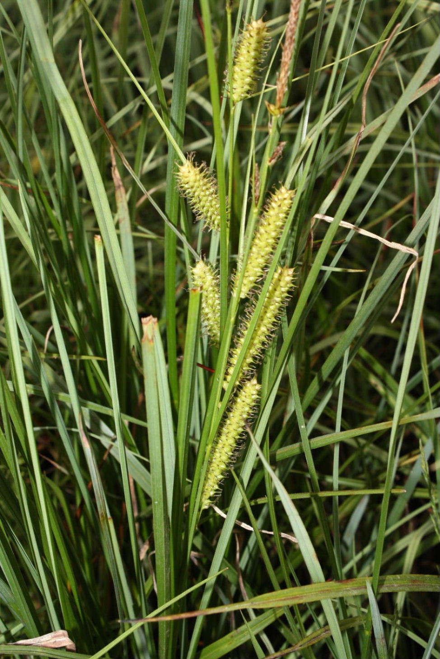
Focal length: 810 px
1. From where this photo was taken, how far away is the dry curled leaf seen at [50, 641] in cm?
Approx. 31.2 centimeters.
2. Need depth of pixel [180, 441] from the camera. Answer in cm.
Approx. 30.9 centimeters.
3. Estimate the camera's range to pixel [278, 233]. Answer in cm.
Approx. 28.6 centimeters.
